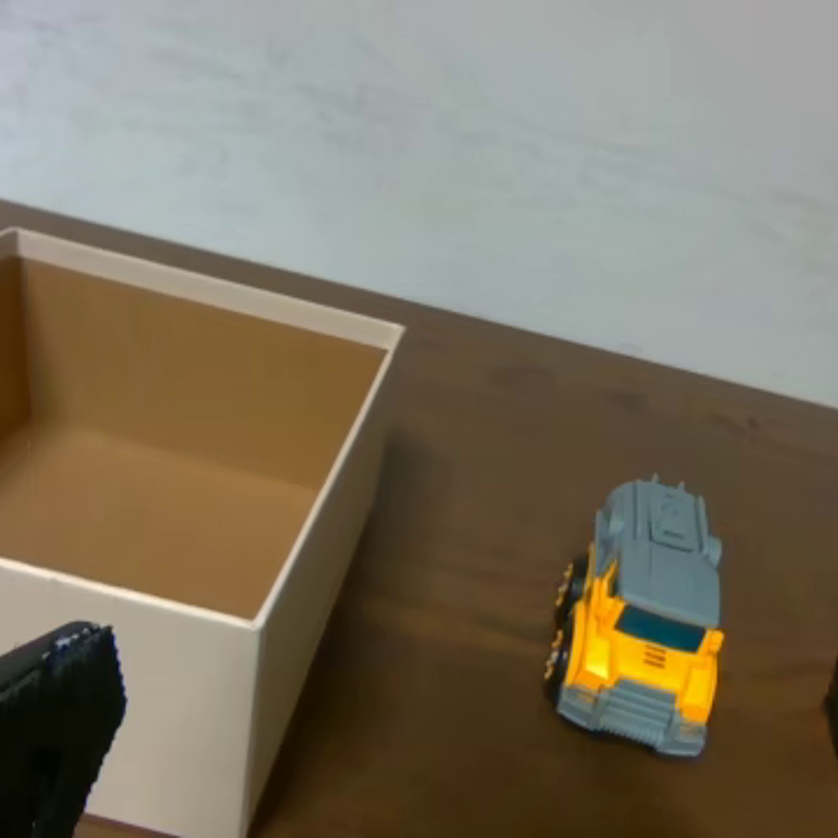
Q: Fingertips to the box @ (59,434): how far, in mm? Number only.
A: 354
